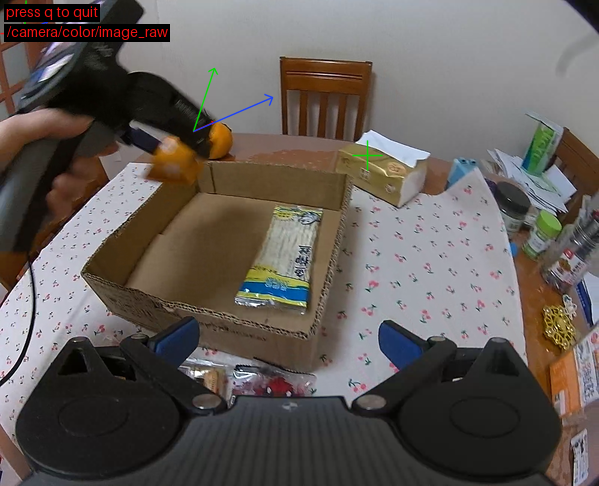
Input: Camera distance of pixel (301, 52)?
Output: roughly 37.5 in
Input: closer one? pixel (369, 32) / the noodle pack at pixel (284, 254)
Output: the noodle pack at pixel (284, 254)
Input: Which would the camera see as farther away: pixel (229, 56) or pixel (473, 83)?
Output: pixel (229, 56)
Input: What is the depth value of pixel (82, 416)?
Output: roughly 1.6 in
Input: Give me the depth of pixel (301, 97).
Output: roughly 41.5 in
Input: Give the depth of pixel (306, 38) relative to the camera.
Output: roughly 35.4 in
